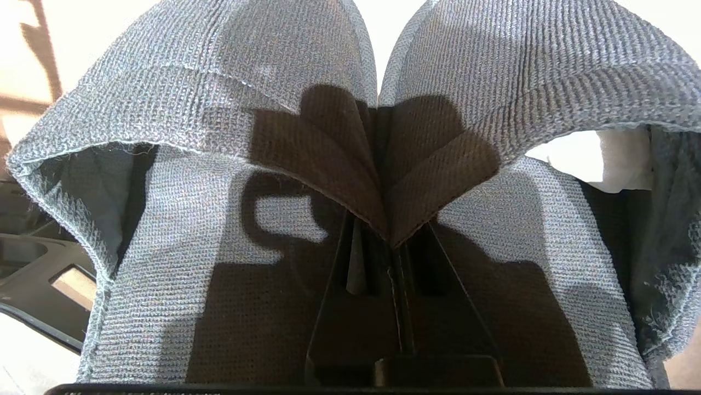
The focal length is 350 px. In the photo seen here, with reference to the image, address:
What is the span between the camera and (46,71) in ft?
1.269

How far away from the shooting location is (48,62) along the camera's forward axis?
1.257 feet

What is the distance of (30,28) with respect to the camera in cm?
37.0

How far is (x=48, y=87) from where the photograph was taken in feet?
1.291

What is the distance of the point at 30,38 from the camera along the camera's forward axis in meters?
0.373
